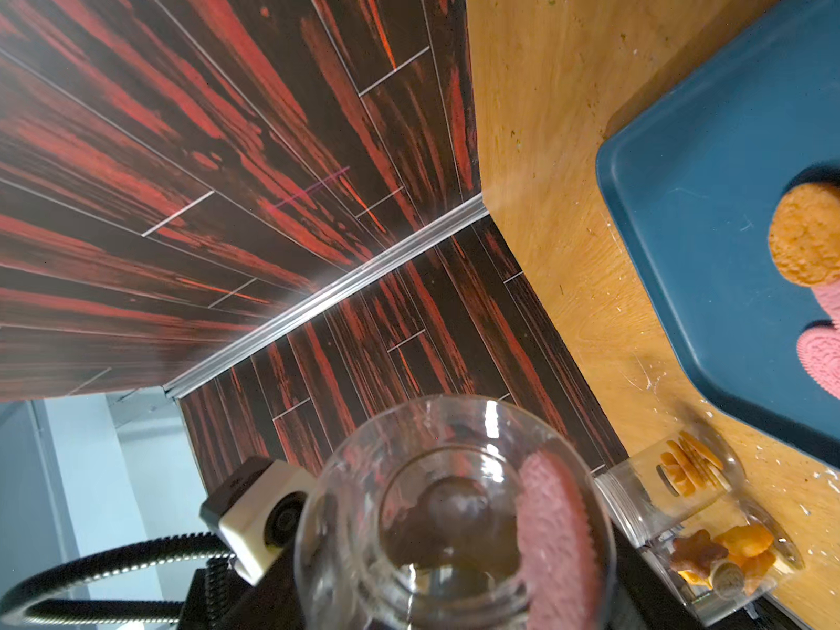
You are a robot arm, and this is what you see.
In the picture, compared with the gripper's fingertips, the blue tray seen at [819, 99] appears higher.
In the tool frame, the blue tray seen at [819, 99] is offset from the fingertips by 14.0cm right, 9.6cm up and 9.3cm forward.
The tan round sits 15.0cm from the camera.
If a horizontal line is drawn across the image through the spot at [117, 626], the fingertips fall above it.
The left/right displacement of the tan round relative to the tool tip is 15.5cm right.
